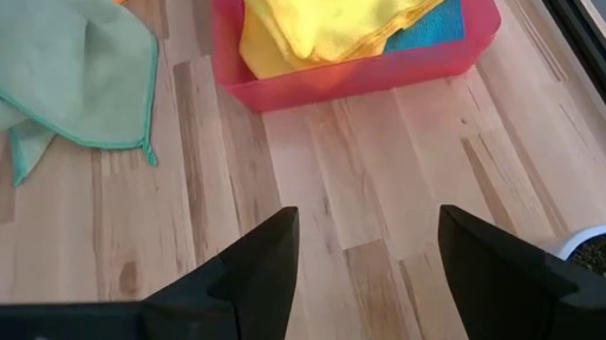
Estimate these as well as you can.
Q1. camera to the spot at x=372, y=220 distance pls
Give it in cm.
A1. 34.3

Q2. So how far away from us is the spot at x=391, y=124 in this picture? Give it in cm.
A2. 36.9

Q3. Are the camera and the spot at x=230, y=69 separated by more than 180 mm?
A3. Yep.

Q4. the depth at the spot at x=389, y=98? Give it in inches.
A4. 14.9

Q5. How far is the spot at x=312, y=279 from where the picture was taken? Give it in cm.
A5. 33.7

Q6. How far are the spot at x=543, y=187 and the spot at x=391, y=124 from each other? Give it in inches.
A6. 5.8

